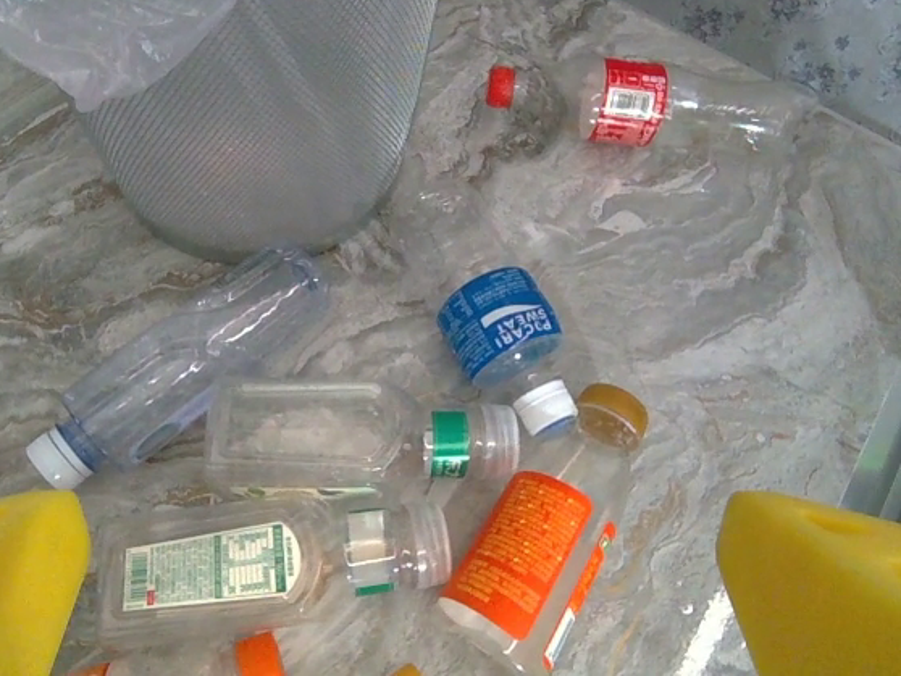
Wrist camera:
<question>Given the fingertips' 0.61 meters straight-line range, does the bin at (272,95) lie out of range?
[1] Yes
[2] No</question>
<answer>2</answer>
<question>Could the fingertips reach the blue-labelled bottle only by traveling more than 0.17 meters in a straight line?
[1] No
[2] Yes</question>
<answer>2</answer>
